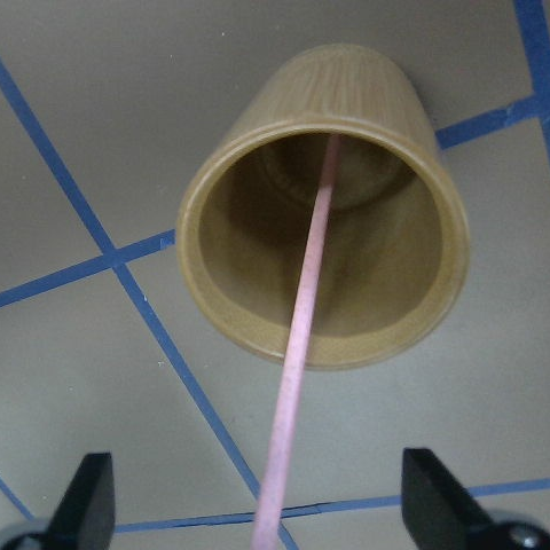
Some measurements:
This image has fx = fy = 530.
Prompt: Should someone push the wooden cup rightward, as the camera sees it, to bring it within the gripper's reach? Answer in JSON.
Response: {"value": "no"}

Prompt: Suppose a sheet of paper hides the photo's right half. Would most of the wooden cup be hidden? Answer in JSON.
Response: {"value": "yes"}

